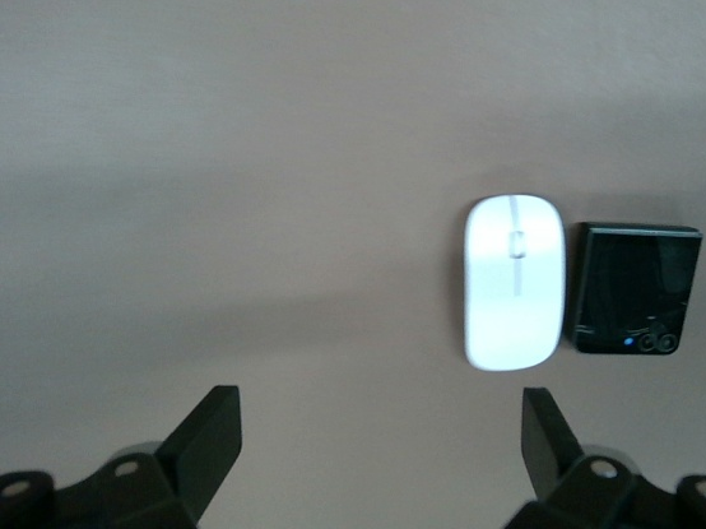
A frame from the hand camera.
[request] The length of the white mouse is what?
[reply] 10.9cm, roughly.
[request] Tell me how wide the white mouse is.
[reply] Approximately 5.8cm.
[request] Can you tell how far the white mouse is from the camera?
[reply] Looks like 28.1cm.
